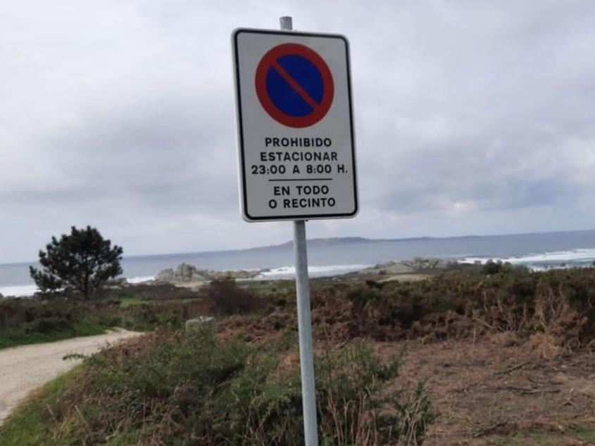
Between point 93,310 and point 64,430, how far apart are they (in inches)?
910

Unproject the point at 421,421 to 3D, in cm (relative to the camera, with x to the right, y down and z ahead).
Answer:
(85, 136, 447)

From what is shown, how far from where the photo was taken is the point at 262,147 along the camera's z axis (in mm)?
2588

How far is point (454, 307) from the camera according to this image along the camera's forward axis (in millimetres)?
11791

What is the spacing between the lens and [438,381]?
7.38 m

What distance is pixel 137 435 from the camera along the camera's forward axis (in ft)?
16.3

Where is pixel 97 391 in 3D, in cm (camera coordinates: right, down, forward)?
(-194, 164, 638)

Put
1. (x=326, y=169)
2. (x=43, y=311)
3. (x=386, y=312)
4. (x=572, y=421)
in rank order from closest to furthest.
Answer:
(x=326, y=169)
(x=572, y=421)
(x=386, y=312)
(x=43, y=311)

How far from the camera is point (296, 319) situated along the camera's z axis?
1267 centimetres

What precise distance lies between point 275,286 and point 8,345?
26119mm

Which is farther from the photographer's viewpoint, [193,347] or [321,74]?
[193,347]

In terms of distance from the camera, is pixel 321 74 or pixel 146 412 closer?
pixel 321 74

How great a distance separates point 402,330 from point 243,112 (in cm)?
953

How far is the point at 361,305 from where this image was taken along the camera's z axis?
12549 mm

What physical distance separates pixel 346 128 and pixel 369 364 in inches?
111

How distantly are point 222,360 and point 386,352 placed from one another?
15.3ft

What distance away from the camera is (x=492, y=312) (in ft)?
35.6

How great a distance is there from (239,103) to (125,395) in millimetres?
3936

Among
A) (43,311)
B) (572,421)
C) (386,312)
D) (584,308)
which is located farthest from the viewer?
(43,311)

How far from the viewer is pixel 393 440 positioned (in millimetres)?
4393

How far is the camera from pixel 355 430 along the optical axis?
4.52 metres

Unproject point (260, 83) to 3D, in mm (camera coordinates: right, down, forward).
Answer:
(-146, -557, 2614)
